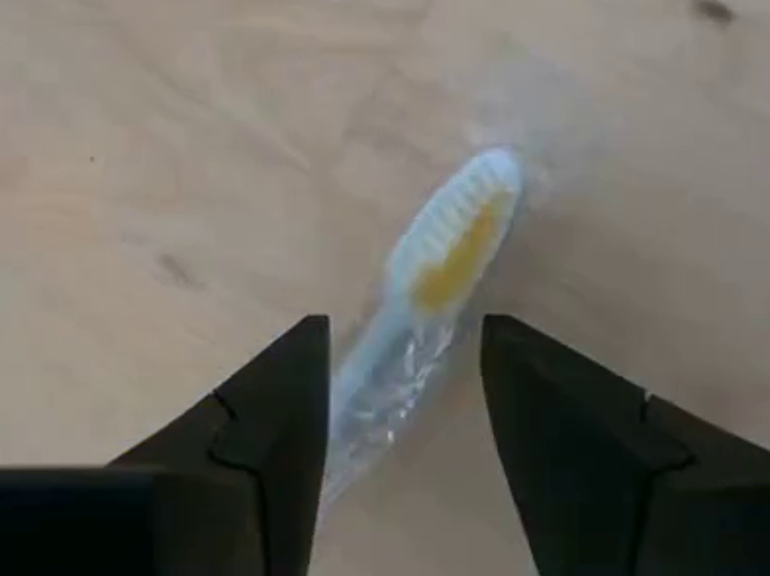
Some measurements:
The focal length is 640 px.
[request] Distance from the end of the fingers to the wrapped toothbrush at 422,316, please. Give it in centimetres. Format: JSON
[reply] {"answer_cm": 1.4}
